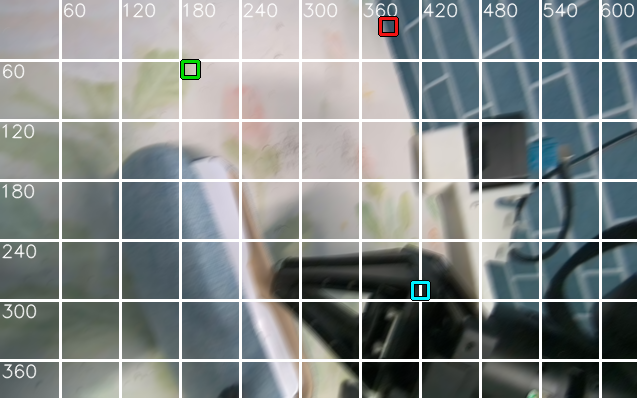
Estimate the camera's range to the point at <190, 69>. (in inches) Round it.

8 in.

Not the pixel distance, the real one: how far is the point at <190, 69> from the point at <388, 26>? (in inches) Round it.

17 in.

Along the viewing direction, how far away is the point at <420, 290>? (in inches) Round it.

6 in.

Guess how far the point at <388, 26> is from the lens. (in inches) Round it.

21 in.

